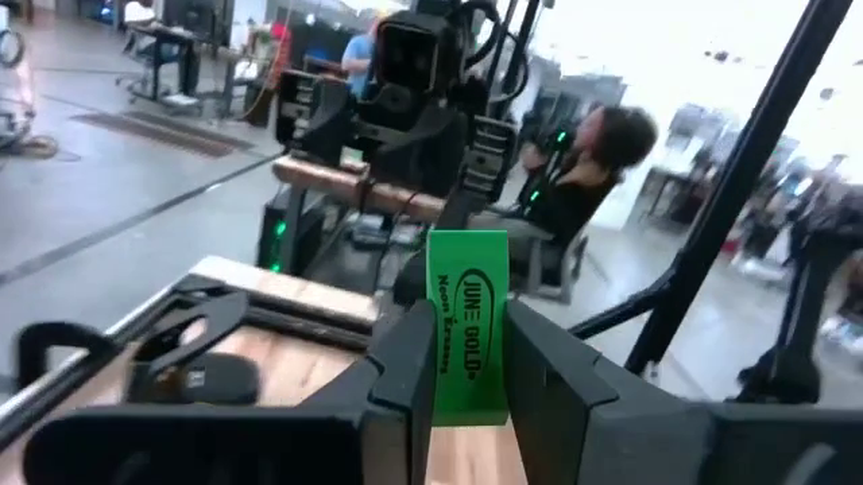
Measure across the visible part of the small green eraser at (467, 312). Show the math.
Physical span ≈ 4.5 cm
Edges: (467, 229), (467, 425)
Span in pixels = 425 − 229 = 196 px
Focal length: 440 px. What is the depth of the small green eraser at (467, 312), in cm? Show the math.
Distance = focal length × physical span / span in pixels = 440 × 4.5 / 196 = 10.1 cm
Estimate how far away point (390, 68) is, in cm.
31.3
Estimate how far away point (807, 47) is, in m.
0.519
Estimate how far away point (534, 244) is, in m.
1.997
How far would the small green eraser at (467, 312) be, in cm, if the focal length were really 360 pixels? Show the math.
Distance = focal length × physical span / span in pixels = 360 × 4.5 / 196 = 8.3 cm
